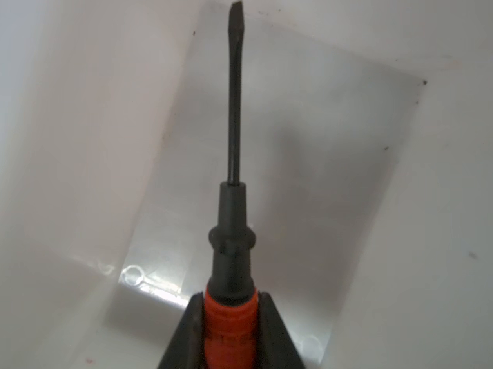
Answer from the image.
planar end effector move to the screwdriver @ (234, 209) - 0.00 m to the right; 0.04 m up
